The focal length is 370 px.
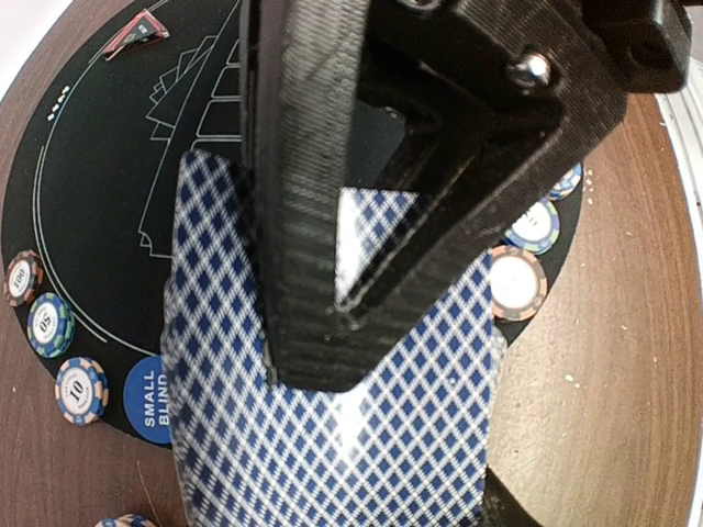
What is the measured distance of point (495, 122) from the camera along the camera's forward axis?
64 millimetres

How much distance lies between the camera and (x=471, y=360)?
0.211 ft

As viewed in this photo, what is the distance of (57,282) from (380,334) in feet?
0.818

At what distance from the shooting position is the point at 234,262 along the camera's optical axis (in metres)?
0.057

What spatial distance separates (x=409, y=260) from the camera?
6.0cm

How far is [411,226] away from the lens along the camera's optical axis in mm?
64

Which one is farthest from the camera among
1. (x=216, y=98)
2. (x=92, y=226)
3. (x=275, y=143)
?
(x=216, y=98)

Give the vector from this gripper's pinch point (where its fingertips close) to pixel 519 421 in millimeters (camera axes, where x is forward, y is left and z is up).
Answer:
(81, -83, -25)

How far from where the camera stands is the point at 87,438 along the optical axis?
0.169 metres

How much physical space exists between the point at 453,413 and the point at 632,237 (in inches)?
8.71

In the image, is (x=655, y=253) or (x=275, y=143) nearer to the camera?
(x=275, y=143)

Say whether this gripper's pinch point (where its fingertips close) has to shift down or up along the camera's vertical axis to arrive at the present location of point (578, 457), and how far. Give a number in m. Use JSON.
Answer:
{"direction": "down", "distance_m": 0.050}

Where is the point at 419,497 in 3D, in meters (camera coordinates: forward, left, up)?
(0.061, -0.011, -0.042)

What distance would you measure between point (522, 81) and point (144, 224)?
0.734 feet

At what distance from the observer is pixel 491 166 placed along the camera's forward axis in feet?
0.198

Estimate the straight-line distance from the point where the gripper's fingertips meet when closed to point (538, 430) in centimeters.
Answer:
12.7

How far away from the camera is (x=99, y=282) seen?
19.4cm

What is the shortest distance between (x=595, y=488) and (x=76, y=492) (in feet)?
1.047

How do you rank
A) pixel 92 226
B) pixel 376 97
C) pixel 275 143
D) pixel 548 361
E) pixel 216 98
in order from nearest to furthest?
pixel 275 143 → pixel 376 97 → pixel 548 361 → pixel 92 226 → pixel 216 98

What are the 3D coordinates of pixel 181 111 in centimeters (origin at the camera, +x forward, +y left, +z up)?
(22.8, 13.0, 11.8)

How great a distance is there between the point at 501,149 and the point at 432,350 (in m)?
0.038

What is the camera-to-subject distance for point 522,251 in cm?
18.2

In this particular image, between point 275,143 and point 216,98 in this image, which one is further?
point 216,98

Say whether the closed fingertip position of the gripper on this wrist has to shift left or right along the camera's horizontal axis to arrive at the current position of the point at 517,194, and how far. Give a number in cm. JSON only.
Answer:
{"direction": "right", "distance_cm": 2.5}

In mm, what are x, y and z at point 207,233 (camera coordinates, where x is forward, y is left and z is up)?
(56, 25, 7)

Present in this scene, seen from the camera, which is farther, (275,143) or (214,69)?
(214,69)

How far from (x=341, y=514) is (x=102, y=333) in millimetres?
199
